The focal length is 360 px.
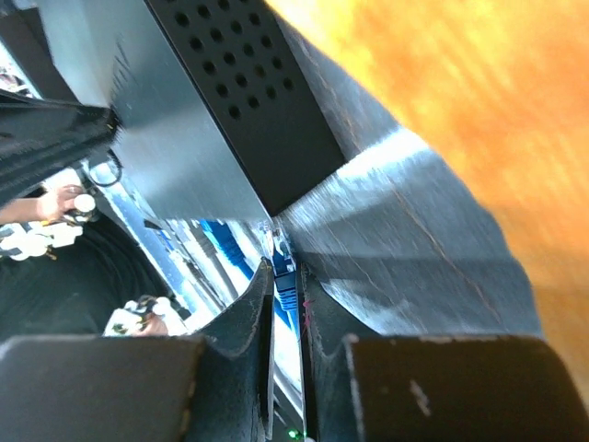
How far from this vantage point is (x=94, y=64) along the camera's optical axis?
4.95 inches

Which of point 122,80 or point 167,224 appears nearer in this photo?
point 122,80

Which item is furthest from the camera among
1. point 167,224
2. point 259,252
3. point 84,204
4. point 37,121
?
point 84,204

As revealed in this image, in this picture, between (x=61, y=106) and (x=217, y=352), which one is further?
(x=61, y=106)

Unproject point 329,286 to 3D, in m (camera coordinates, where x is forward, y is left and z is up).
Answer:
(0.144, -0.015, -0.026)

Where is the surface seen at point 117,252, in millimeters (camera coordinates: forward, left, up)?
(1004, 492, -86)

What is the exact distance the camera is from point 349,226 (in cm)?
10.7

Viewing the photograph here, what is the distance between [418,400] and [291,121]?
0.064m

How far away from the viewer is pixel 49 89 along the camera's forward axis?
0.258 m

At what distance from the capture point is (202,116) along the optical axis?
0.255 feet

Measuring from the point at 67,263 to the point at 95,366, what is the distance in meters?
1.076

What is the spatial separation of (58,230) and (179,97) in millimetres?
1022

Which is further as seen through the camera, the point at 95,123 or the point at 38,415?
the point at 95,123

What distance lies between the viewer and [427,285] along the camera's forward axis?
0.308 feet

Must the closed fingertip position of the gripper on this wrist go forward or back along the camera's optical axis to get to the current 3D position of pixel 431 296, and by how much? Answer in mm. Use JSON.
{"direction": "back", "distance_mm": 54}

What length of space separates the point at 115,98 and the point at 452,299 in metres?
0.130

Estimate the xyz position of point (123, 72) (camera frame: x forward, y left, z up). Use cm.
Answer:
(10.4, 4.9, 4.4)

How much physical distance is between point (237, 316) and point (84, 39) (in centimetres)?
10.4

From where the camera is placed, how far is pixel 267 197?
7.9 centimetres

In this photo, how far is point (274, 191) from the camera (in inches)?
3.15

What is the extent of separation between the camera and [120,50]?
0.095 meters

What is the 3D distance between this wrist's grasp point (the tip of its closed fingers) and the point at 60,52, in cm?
14.4

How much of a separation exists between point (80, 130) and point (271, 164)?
0.100 meters

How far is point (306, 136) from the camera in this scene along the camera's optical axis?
83 mm

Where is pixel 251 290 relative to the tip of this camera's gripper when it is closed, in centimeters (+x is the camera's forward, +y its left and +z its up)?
(-4.0, 1.1, 0.0)

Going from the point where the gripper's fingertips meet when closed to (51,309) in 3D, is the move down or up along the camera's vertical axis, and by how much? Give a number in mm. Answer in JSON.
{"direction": "down", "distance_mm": 198}

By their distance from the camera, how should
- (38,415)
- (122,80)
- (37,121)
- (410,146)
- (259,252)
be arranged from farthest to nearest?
(259,252), (37,121), (122,80), (410,146), (38,415)
